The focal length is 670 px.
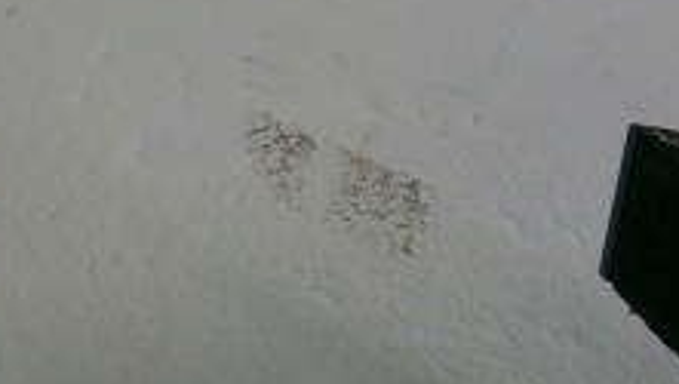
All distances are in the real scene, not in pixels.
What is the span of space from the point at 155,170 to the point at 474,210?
3.06 inches

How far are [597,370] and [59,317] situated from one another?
0.110 meters

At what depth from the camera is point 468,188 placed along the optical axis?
16.7cm

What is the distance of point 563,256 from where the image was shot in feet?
0.518

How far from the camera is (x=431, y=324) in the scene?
147 millimetres

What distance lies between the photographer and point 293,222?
6.28 inches

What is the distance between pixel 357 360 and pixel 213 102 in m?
0.080

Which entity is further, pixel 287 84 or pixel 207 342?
pixel 287 84

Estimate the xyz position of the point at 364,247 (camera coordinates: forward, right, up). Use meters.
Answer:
(0.156, 0.005, -0.012)

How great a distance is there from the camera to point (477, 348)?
0.473 feet

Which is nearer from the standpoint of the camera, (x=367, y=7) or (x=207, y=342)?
(x=207, y=342)

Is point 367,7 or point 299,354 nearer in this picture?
point 299,354

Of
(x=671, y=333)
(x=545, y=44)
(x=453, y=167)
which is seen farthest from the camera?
(x=545, y=44)

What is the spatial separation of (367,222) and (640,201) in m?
0.072

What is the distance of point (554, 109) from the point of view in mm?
183

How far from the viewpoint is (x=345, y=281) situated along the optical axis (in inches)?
5.96

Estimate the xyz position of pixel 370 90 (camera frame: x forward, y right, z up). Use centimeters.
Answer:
(18.5, 0.8, 2.8)

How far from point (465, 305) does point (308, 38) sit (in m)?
0.090

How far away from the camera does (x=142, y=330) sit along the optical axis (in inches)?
5.57

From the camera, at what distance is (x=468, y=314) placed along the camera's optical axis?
0.148 meters

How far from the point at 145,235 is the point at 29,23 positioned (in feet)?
0.310

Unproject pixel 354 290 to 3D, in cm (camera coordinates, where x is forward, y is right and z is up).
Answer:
(15.0, 0.3, -2.1)

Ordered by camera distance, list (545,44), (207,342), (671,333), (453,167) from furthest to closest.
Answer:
(545,44)
(453,167)
(207,342)
(671,333)
